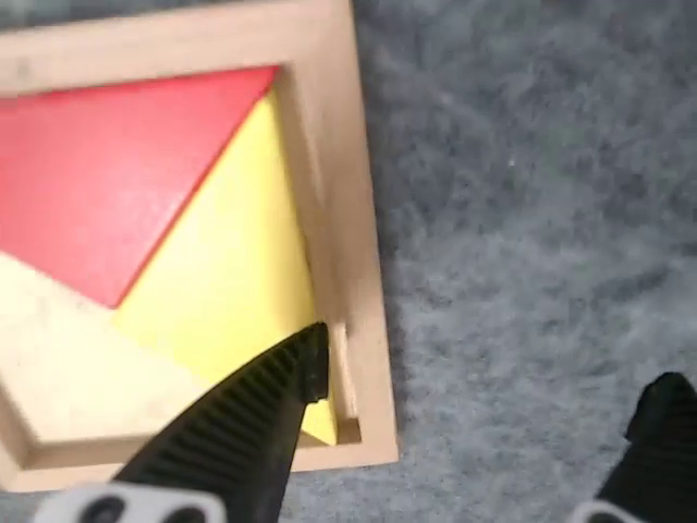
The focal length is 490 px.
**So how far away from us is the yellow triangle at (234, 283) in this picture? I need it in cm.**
roughly 11.3 cm

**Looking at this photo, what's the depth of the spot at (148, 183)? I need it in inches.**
roughly 4.0 in

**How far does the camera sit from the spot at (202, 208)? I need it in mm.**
roughly 104 mm

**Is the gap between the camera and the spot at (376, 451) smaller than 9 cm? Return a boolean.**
false

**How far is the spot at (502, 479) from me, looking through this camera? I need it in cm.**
roughly 16.0 cm

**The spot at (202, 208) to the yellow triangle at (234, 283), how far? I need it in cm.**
roughly 1.9 cm

